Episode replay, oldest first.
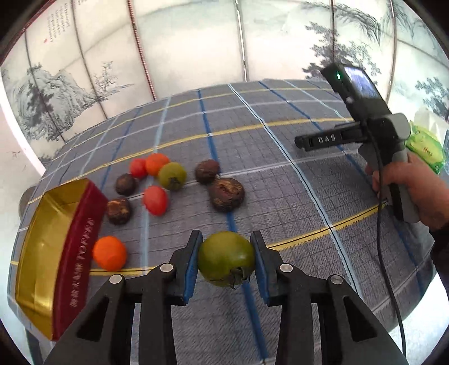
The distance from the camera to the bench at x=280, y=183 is 0.21 meters.
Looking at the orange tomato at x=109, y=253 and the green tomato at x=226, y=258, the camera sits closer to the green tomato.
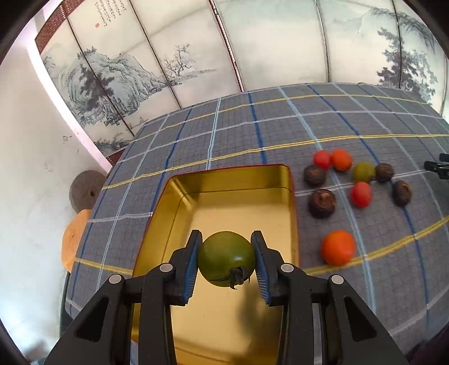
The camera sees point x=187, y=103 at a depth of 1.01 meters.
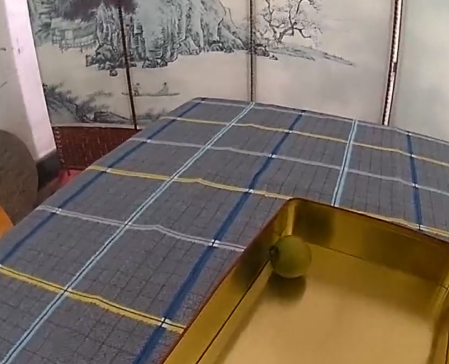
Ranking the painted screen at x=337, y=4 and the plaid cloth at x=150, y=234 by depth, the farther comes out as the painted screen.
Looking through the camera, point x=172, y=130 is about 0.65 meters away.
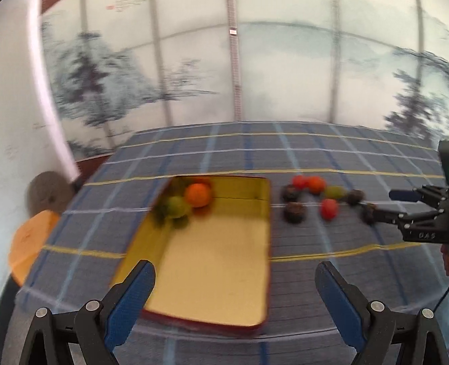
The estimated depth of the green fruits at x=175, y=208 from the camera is 0.32 meters.
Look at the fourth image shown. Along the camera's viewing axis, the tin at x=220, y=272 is 0.25 meters out.
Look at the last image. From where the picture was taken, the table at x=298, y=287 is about 0.22 meters away.
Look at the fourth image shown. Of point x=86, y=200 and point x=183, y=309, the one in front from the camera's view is point x=183, y=309.
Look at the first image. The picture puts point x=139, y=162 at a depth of 0.23 meters.
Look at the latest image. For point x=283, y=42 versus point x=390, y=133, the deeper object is point x=283, y=42.
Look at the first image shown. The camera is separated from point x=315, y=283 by 0.06 meters.
